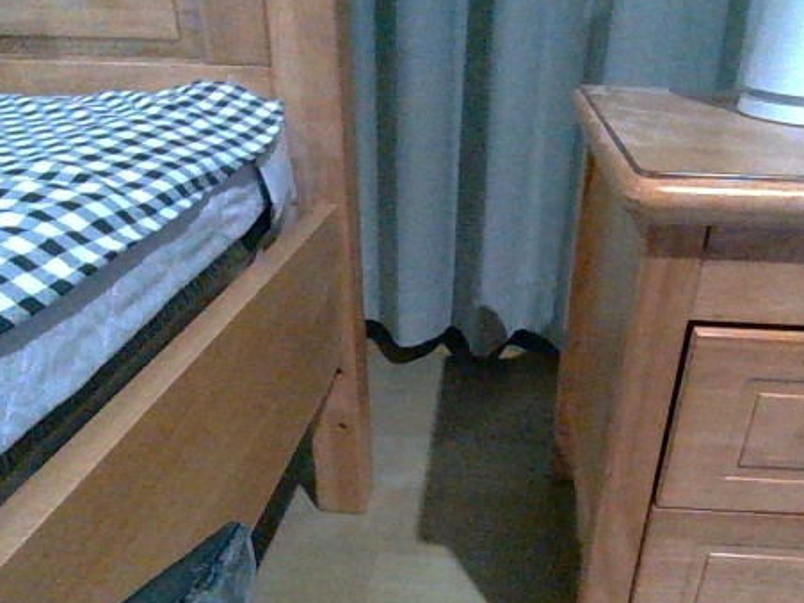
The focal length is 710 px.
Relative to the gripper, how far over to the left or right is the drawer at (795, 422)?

20.3 centimeters to the right or so.

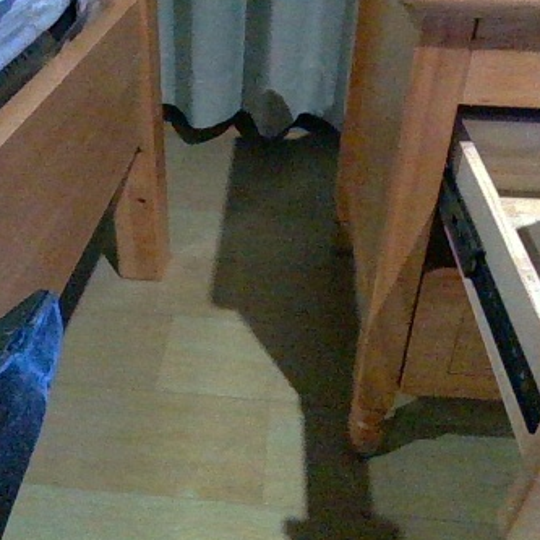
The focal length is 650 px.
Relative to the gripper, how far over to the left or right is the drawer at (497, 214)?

12.2 centimeters to the right or so.

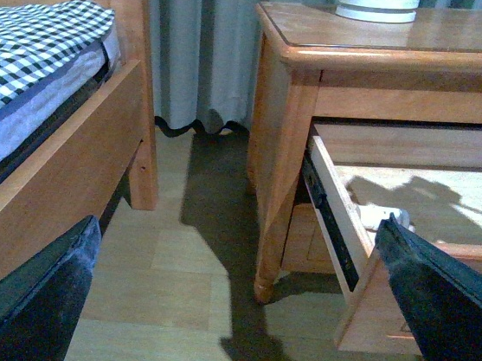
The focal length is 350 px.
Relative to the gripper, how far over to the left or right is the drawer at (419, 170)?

27.4 centimeters to the right or so.

